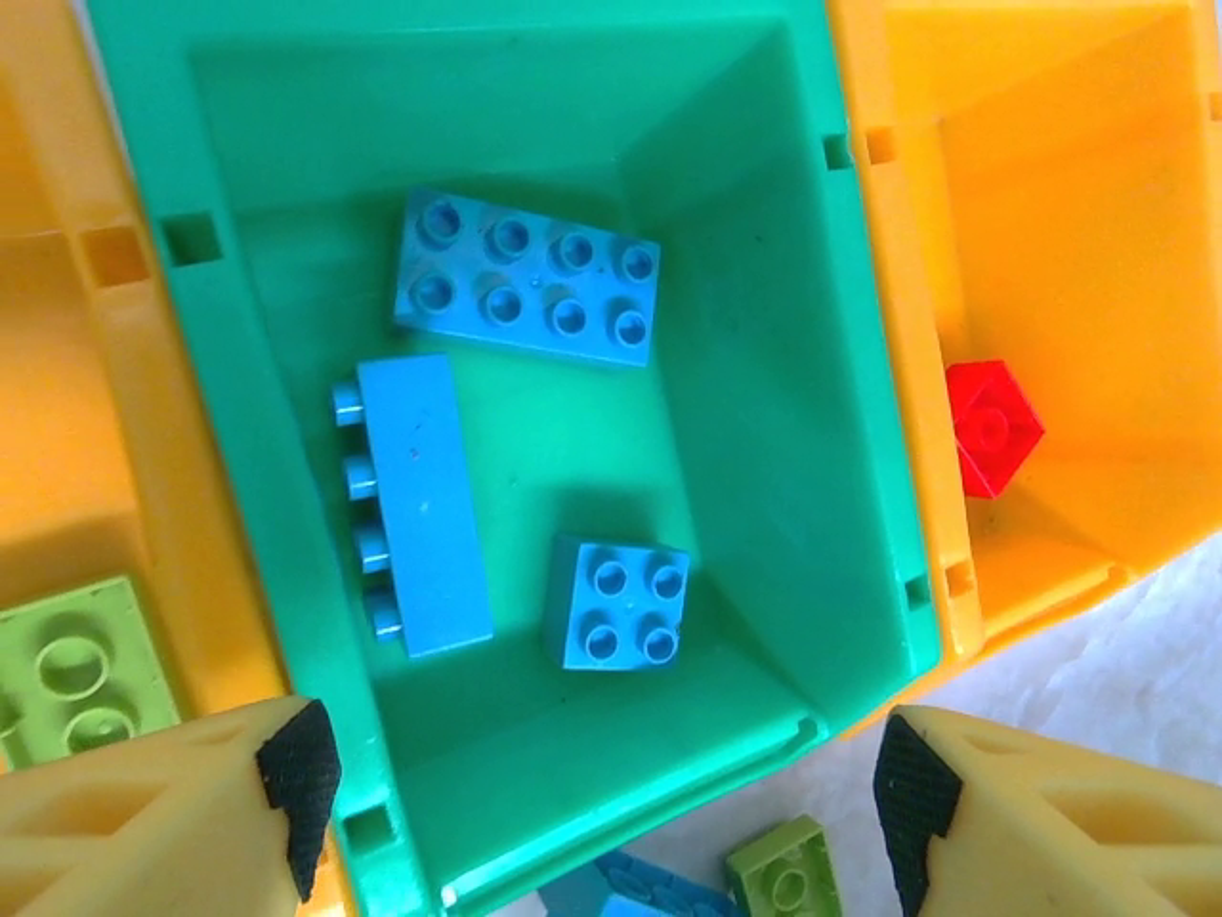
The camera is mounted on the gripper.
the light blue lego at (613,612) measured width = 3.6 cm
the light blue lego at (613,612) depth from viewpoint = 19.0 cm
